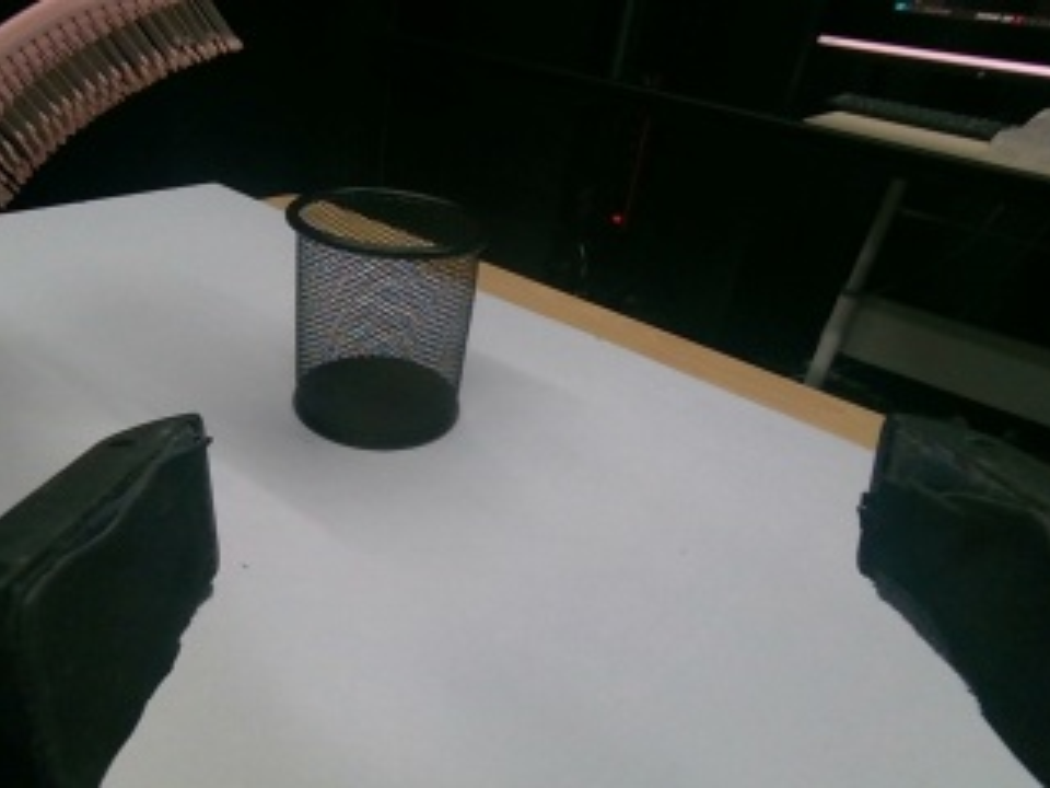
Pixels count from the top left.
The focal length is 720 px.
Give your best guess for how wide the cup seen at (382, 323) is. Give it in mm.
The width of the cup seen at (382, 323) is 78 mm.

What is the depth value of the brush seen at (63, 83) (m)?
In camera coordinates, the brush seen at (63, 83) has a depth of 0.247 m.

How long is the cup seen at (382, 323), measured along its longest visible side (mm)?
In real life, the cup seen at (382, 323) is about 126 mm long.

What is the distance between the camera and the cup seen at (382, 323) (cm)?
The cup seen at (382, 323) is at a depth of 30.2 cm.

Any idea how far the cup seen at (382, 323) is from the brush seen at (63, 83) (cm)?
The direct distance between the cup seen at (382, 323) and the brush seen at (63, 83) works out to 14.2 cm.

